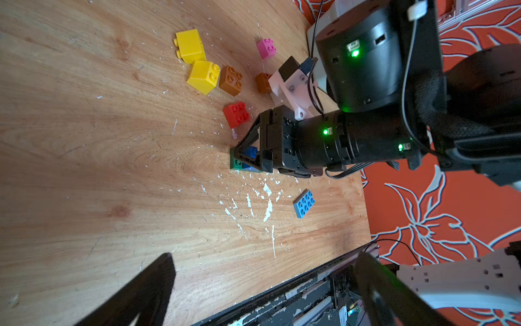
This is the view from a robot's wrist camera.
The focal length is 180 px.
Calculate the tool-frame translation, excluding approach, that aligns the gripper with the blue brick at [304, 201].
Right: 0.090 m, down: 0.168 m
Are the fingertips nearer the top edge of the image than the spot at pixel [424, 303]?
Yes
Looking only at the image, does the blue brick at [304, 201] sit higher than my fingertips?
Yes
